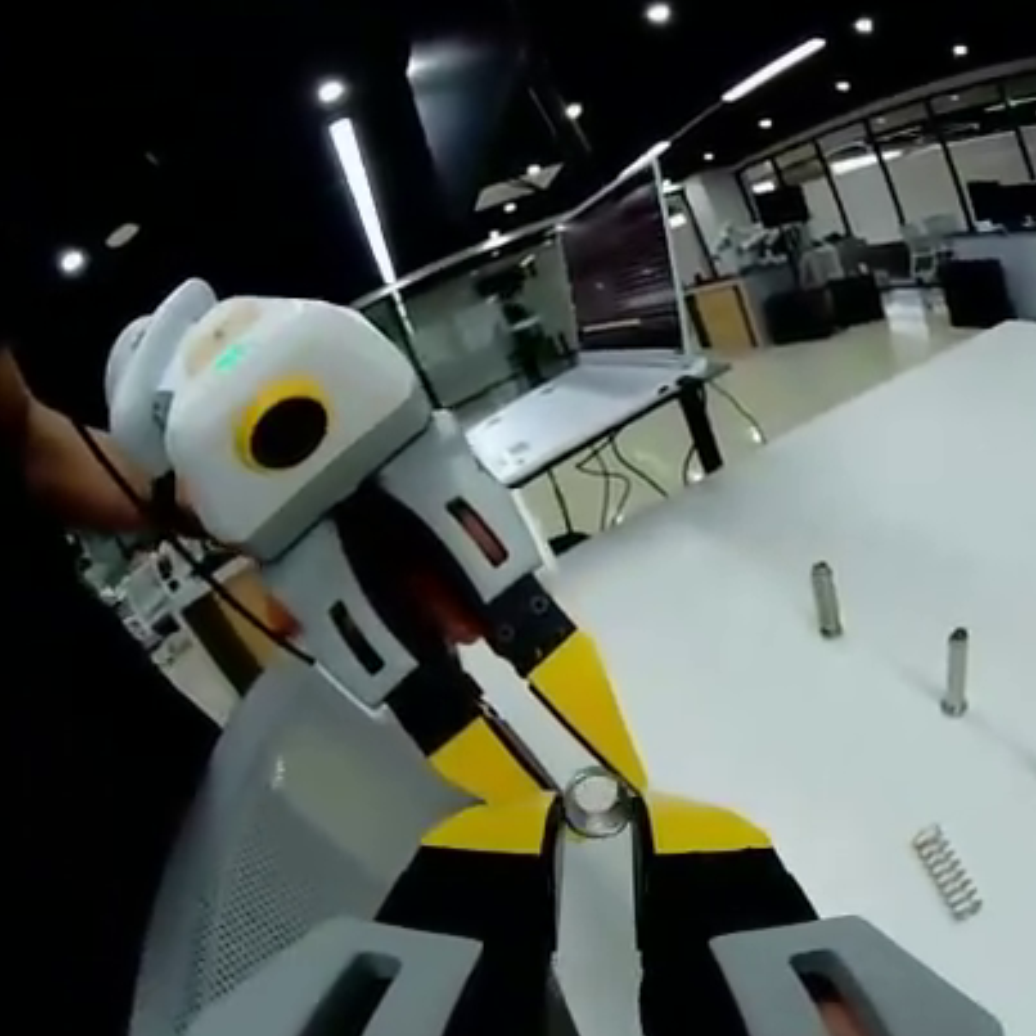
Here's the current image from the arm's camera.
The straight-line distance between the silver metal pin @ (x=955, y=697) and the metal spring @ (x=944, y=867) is 9.9 centimetres.
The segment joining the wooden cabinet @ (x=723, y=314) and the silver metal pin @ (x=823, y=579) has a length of 512.5 centimetres.
